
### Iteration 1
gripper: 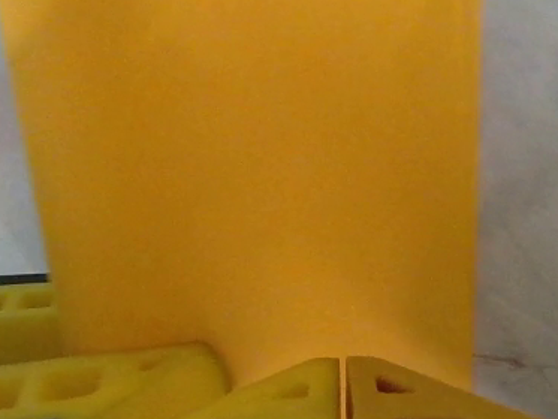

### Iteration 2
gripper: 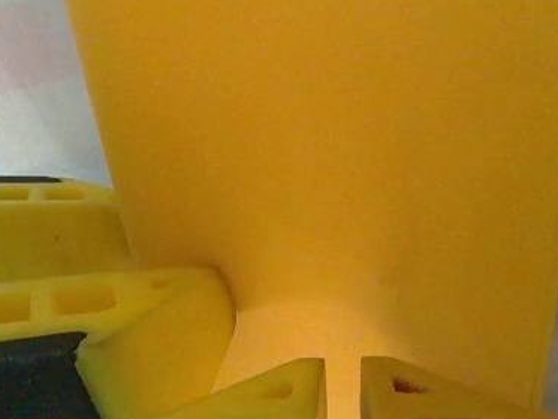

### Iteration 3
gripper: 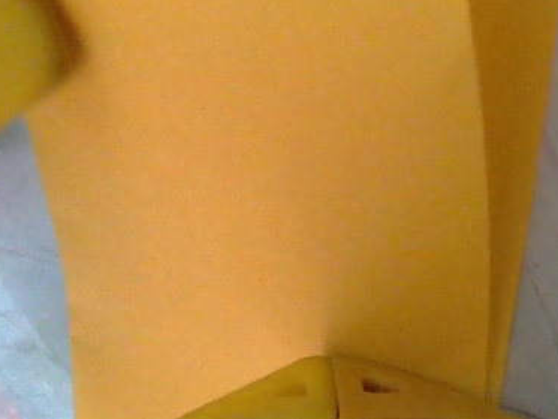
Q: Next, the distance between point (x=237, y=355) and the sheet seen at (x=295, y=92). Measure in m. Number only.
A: 0.052
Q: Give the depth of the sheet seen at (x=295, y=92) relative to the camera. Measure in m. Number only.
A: 0.067
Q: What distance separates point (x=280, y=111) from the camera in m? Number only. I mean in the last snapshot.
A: 0.070
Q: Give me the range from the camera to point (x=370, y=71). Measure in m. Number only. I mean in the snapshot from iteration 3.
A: 0.060
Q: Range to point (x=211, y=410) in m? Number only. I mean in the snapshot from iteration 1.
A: 0.075
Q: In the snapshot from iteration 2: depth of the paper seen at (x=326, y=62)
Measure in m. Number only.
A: 0.081
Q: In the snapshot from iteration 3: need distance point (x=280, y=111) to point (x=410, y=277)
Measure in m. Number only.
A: 0.025
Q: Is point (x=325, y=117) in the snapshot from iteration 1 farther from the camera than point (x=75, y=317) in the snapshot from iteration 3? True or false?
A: false
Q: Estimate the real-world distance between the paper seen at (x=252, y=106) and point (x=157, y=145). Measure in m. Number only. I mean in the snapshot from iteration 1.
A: 0.026
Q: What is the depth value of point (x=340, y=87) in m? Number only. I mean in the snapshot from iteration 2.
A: 0.081
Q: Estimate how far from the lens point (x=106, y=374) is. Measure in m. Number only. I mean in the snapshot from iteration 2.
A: 0.093
